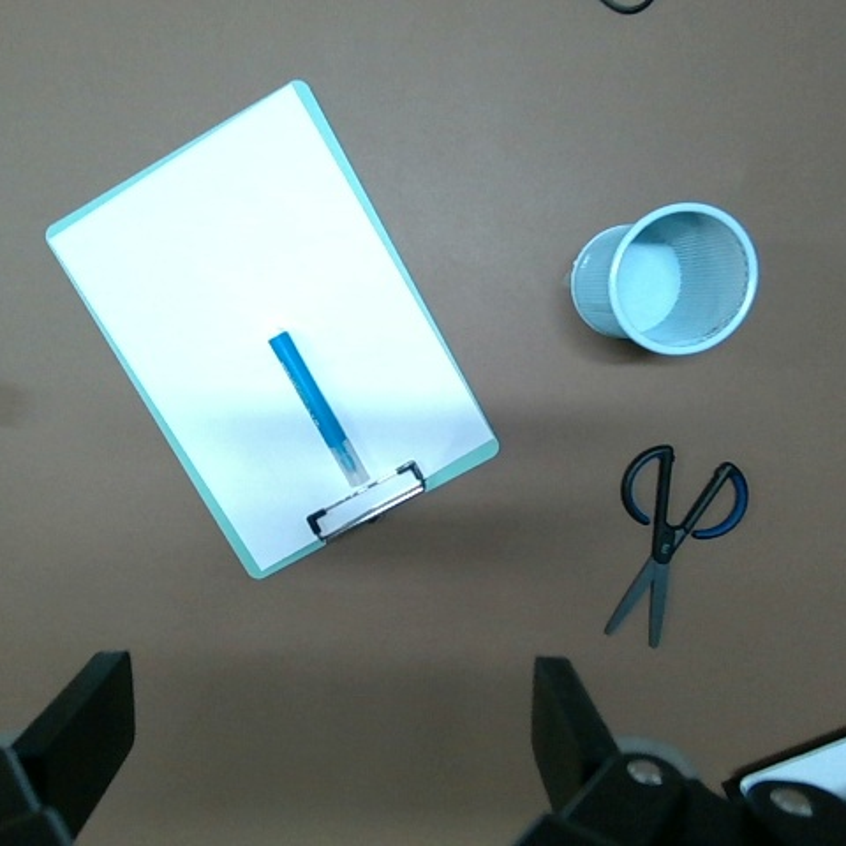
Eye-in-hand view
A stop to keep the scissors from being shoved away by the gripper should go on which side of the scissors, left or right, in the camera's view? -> right
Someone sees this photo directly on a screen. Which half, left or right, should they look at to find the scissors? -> right
